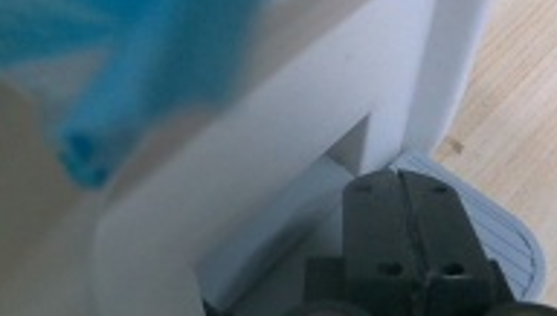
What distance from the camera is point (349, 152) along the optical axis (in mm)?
112

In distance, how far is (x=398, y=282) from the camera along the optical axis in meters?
0.076

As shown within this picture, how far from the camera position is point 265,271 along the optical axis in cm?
10.3

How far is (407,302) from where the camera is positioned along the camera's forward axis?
7.7 centimetres

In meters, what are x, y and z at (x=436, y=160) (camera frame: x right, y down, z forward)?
(0.037, 0.001, 0.145)

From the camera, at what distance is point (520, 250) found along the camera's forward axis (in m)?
0.126

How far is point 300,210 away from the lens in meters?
0.107

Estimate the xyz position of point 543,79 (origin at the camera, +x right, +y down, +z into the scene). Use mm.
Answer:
(71, -21, 162)

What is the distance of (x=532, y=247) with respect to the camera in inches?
5.03

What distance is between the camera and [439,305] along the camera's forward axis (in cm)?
7.6

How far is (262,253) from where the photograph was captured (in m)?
0.101
